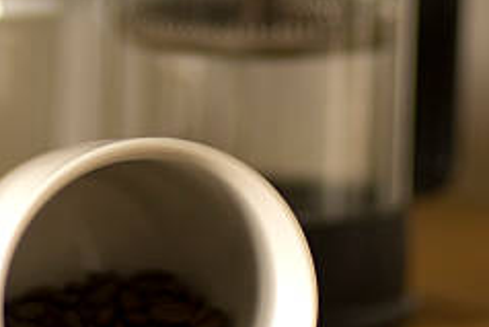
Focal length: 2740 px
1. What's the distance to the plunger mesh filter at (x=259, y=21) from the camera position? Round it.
89 cm
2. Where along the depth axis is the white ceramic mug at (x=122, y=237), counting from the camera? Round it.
82 cm
